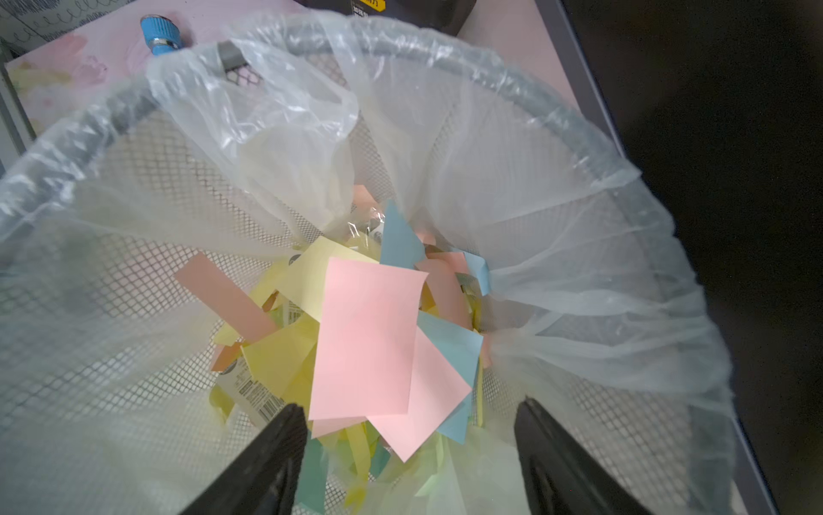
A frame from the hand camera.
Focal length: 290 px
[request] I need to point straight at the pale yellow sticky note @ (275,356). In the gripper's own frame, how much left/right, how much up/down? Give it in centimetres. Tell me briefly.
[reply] Go 8 centimetres to the left and 4 centimetres down.
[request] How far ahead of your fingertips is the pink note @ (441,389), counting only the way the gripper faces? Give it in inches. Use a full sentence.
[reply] Along where the gripper points, the separation between its tips and the pink note @ (441,389) is 2 inches.
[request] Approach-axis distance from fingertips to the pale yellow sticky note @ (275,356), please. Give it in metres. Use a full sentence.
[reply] The gripper's remaining advance to be level with the pale yellow sticky note @ (275,356) is 0.06 metres.
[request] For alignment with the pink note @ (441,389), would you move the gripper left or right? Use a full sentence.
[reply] Relative to my fingers, the pink note @ (441,389) is on my right.
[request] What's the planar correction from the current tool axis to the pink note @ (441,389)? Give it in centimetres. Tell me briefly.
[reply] You'd move 2 centimetres to the right and 4 centimetres down.
